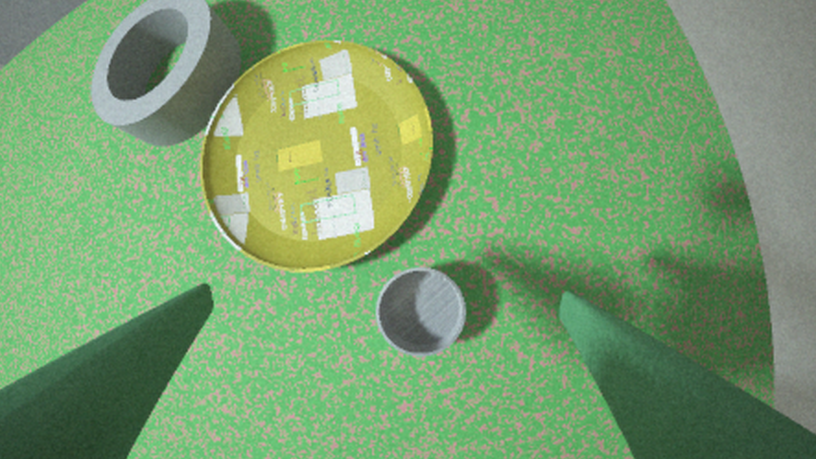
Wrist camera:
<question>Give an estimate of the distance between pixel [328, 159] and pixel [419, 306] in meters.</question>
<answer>0.104 m</answer>
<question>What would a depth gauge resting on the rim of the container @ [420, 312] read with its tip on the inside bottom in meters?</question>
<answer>0.026 m</answer>
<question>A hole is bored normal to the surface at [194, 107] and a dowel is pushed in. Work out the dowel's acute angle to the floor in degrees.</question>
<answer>0 deg</answer>
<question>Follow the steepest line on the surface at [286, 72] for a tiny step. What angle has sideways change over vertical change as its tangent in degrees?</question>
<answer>56 deg</answer>
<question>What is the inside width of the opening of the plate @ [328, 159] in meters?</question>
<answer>0.144 m</answer>
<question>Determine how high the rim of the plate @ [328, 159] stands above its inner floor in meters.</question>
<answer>0.015 m</answer>
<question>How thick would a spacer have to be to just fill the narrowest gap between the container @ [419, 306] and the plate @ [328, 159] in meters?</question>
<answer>0.019 m</answer>
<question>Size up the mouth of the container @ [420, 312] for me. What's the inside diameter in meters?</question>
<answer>0.042 m</answer>
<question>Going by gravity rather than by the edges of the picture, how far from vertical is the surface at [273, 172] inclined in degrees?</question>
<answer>90 deg</answer>
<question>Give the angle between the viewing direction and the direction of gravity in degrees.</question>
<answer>9 deg</answer>
